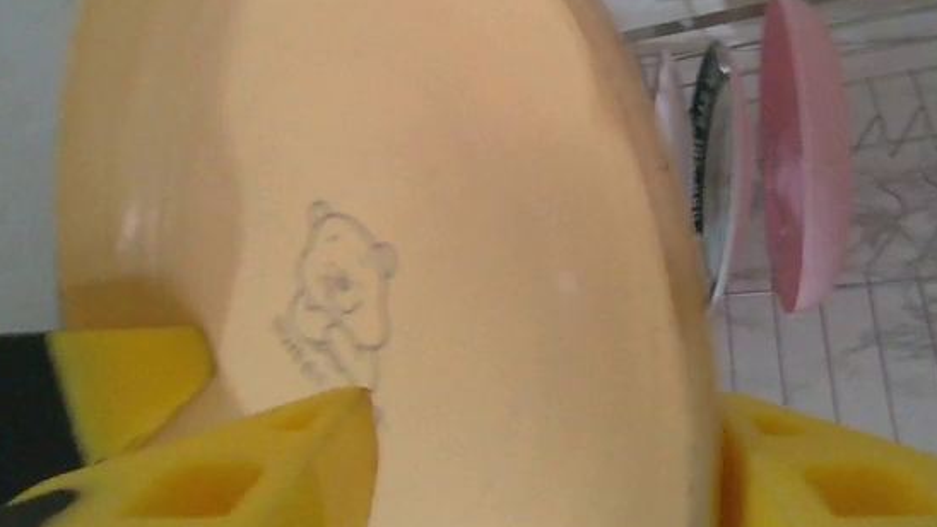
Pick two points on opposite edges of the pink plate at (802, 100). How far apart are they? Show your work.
Actual span ≈ 16.9 cm
Edges: (800, 0), (811, 307)
Span in pixels = √((811 - 800)² + (307 - 0)²) = 307 px
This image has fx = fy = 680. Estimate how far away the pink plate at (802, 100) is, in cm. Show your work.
Distance from the camera = focal length × actual span / span in pixels = 680 × 16.9 / 307 = 37.4 cm
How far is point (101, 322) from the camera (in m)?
0.197
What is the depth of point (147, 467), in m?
0.068
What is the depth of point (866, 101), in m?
0.537
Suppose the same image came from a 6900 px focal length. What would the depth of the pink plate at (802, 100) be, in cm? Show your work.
Distance from the camera = focal length × actual span / span in pixels = 6900 × 16.9 / 307 = 379.8 cm
